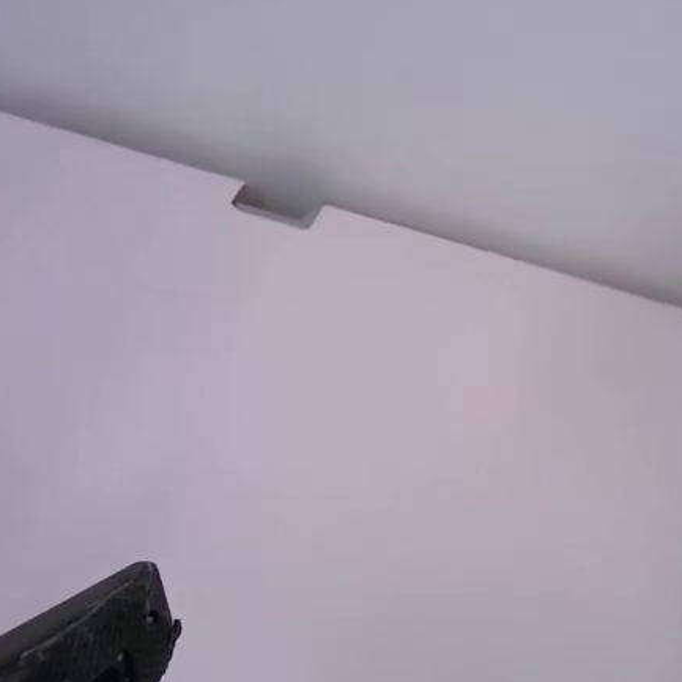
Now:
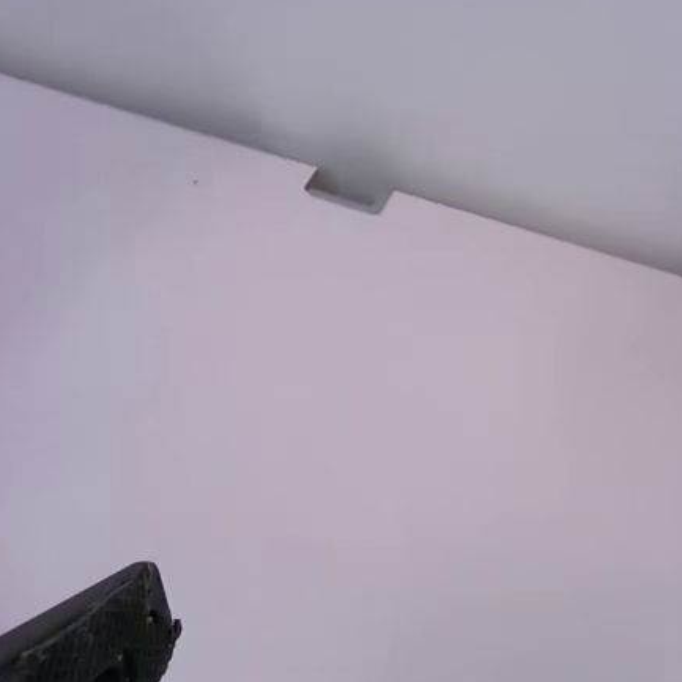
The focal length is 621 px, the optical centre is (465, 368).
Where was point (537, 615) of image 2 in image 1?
[468, 626]
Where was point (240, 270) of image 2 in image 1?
[163, 287]
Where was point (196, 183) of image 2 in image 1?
[117, 198]
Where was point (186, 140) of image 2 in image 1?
[107, 154]
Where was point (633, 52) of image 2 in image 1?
[551, 71]
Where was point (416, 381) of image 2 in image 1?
[346, 397]
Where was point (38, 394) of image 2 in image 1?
out of view
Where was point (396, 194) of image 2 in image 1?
[326, 208]
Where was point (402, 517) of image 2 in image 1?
[331, 534]
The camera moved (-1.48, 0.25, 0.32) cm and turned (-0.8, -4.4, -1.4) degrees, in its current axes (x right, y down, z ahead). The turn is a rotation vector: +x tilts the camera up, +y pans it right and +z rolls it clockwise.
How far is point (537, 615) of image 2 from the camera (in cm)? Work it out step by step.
Match in image 1: (468, 626)
Lens distortion: small
With the camera's turn undone = (468, 626) rotated by (0.8, 4.4, 1.4) degrees = (509, 617)
Disparity in x = 509 - 537 = -28 px
Pixels from centre = 509 - 465 = 44 px
Depth = (focal length * move right - pixels from centre * move ahead) / disparity = (621 * (-1.48) - 44 * 0.32) / (-28) = (-919.08 - 14.08) / (-28) = -933.16 / (-28) = 33.3 cm
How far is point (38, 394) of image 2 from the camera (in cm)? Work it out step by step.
Match in image 1: out of view, so can't triangulate
Depth by eye: about 36.5 cm
